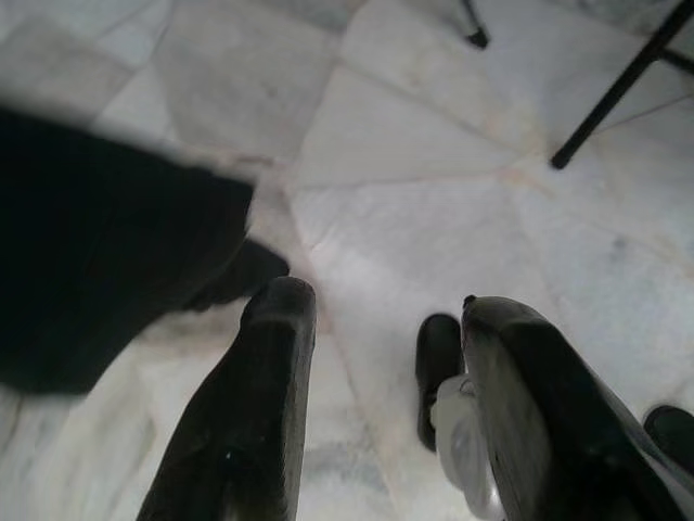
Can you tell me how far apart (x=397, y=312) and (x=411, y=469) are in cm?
22.7

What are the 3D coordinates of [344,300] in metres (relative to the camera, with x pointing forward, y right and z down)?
(0.679, -0.013, 0.061)

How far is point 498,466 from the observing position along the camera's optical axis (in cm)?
8.5

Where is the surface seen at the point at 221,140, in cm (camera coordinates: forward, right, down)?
(75.1, -22.4, -20.4)

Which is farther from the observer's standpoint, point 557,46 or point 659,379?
point 557,46

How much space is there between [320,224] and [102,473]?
521 millimetres

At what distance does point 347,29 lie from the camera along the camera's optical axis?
2.445ft

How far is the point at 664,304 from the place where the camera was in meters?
0.638

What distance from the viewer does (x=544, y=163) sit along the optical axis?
681 mm

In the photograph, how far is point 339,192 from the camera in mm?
699

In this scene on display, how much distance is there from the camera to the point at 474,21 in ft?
2.284

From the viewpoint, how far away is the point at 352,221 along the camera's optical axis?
692mm

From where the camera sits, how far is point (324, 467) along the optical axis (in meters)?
0.651

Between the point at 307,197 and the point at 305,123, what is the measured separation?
0.126 m

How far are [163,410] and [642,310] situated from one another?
73.5 cm

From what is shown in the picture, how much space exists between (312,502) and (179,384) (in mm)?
269

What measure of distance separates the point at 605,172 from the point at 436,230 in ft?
0.896

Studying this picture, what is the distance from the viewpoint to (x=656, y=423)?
60.9 cm

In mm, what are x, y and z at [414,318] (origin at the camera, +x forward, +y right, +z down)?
(666, 93, 87)
